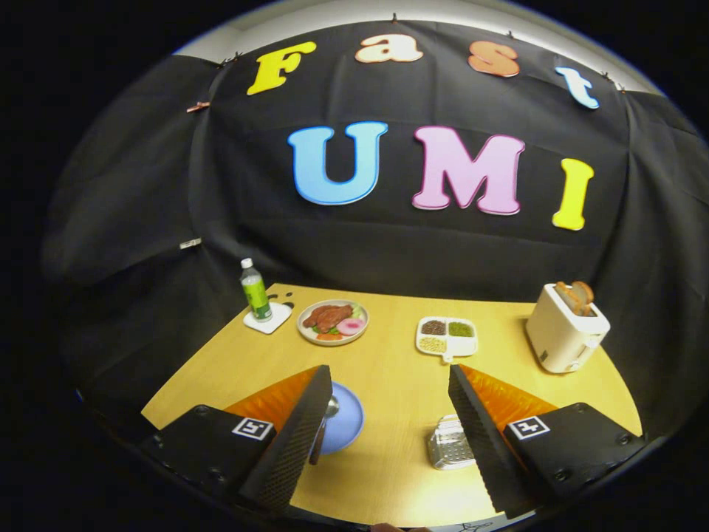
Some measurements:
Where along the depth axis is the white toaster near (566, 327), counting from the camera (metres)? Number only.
0.333
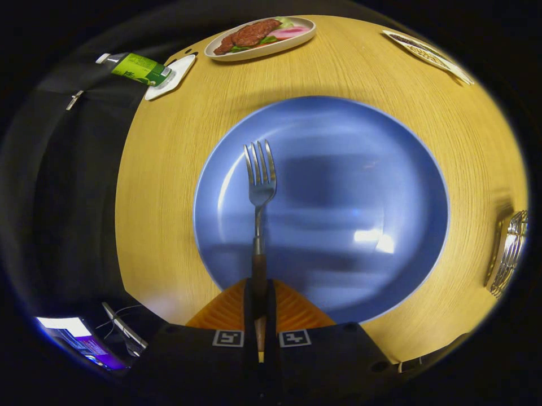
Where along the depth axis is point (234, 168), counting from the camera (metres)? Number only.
0.164
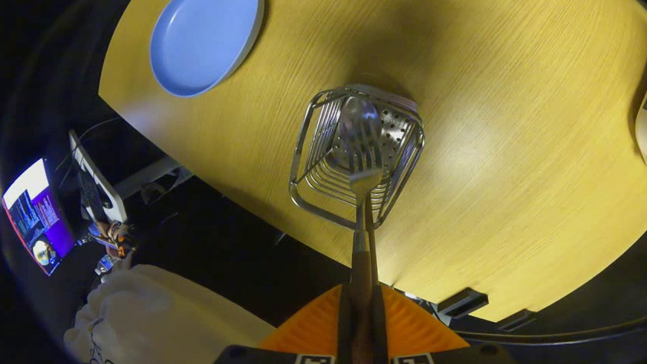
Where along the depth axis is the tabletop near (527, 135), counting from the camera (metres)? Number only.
0.171
